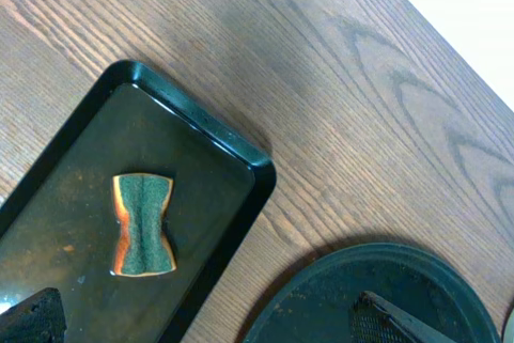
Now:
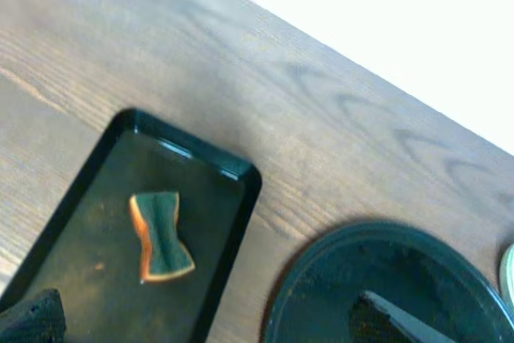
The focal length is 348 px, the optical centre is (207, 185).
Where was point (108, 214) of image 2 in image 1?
[86, 187]
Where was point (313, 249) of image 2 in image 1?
[316, 263]
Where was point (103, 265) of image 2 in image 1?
[72, 247]
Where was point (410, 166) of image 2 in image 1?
[455, 179]
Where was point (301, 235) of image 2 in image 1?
[306, 243]
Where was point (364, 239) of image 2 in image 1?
[376, 259]
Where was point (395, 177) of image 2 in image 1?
[433, 190]
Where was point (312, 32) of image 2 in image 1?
out of view
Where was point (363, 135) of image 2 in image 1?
[412, 131]
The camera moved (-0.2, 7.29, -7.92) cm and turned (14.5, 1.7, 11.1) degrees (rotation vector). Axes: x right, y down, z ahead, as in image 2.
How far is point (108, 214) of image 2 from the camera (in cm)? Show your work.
In image 1: (86, 187)
Lens distortion: small
With the camera's turn undone = (86, 187) rotated by (-14.5, -1.7, -11.1) degrees = (80, 303)
Disparity in y = 303 - 214 = 89 px
Pixels from centre = 303 - 185 = 118 px
Depth = (focal length * move down - pixels from centre * move ahead) / disparity = (348 * 7.29 - 118 * (-7.92)) / 89 = (2536.92 - (-934.56)) / 89 = 3471.48 / 89 = 39.0 cm
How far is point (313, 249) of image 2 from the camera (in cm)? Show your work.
In image 1: (316, 263)
Lens distortion: small
With the camera's turn undone = (316, 263) rotated by (-14.5, -1.7, -11.1) degrees = (337, 337)
Disparity in y = 337 - 249 = 88 px
Pixels from centre = 337 - 185 = 152 px
Depth = (focal length * move down - pixels from centre * move ahead) / disparity = (348 * 7.29 - 152 * (-7.92)) / 88 = (2536.92 - (-1203.84)) / 88 = 3740.76 / 88 = 42.5 cm
